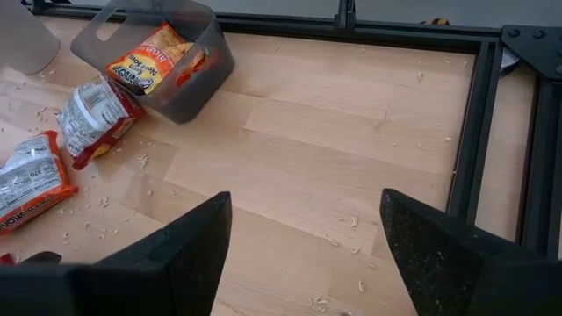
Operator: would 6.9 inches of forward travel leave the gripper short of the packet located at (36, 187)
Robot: Yep.
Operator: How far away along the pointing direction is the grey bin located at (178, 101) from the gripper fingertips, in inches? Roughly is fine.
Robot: 10 inches in the pointing direction.
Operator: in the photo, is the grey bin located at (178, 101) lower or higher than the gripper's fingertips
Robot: In the photo, the grey bin located at (178, 101) appears higher than the gripper's fingertips.
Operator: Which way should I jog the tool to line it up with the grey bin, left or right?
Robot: Hmm, left.
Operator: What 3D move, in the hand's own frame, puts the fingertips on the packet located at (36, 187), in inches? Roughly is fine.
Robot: You'd move 13 inches to the left, 4 inches down and 9 inches forward.
